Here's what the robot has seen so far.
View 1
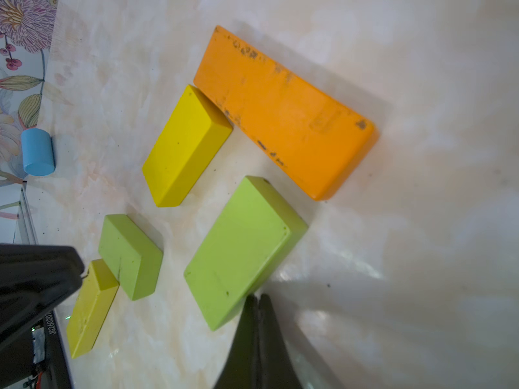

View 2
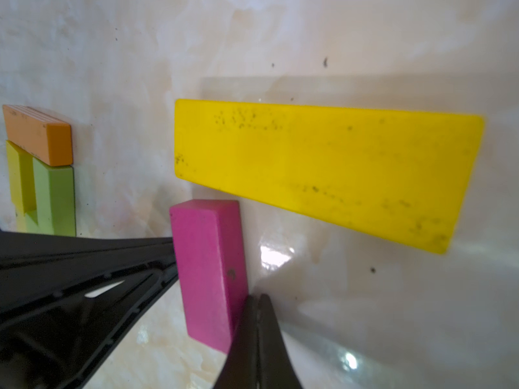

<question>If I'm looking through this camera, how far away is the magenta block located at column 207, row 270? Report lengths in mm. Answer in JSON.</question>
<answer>{"estimate_mm": 89}</answer>
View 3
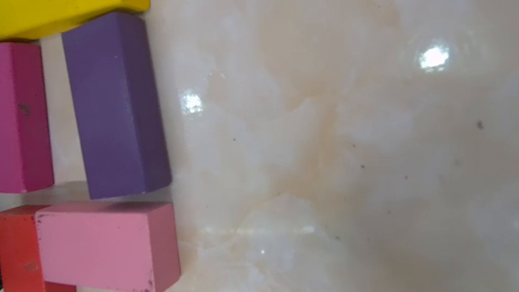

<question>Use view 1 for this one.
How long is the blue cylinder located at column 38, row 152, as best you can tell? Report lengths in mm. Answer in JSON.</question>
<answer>{"estimate_mm": 64}</answer>
